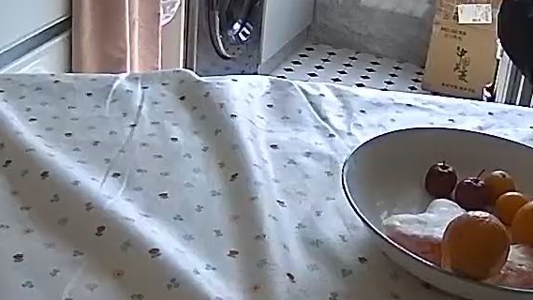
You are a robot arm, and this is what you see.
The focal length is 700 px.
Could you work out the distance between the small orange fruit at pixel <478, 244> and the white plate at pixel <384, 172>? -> 0.138 metres
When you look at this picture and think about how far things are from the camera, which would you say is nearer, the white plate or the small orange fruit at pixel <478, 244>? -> the small orange fruit
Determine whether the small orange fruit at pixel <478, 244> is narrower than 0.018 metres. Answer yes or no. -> no
